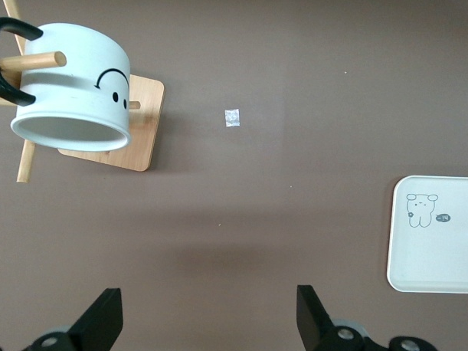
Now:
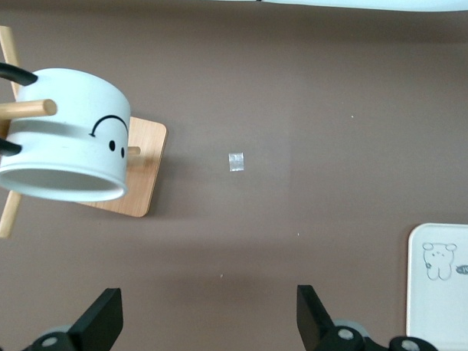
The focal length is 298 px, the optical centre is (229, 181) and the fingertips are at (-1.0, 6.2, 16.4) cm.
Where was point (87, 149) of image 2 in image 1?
[94, 100]
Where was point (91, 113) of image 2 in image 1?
[95, 66]
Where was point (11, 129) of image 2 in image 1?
[24, 82]
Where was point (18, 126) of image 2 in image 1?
[30, 78]
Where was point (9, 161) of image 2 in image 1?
[25, 110]
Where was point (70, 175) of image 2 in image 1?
[79, 124]
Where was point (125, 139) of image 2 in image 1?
[126, 91]
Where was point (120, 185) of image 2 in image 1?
[124, 133]
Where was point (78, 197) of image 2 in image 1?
[86, 147]
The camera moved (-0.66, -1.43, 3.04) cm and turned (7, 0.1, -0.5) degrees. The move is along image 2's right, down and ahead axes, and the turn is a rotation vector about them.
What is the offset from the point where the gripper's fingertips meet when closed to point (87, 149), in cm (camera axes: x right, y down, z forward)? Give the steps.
In image 1: (94, 100)
Lens distortion: small, but the parallax is too slight for a reliable depth
Estimated depth ≈ 21.5 cm
Right of the camera ≈ -10.4 cm
Down from the camera ≈ -2.3 cm
From the fingertips = (right, down, depth) - fingertips = (-10.4, -2.3, 21.5) - (-1.0, 6.2, 16.4) = (-9.4, -8.5, 5.1) cm
Between the fingers? no
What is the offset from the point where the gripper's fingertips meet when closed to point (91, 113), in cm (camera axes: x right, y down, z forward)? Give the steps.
In image 1: (95, 66)
Lens distortion: small
Without the rotation = (95, 66) rotated by (-7, -0.1, 0.5) degrees = (100, 105)
Disparity in x = 100 - 91 = 9 px, too small to triangulate
Estimated depth ≈ 22.4 cm
Right of the camera ≈ -10.5 cm
Down from the camera ≈ -5.2 cm
From the fingertips = (right, down, depth) - fingertips = (-10.5, -5.2, 22.4) - (-1.0, 6.2, 16.4) = (-9.5, -11.4, 6.0) cm
Between the fingers? no
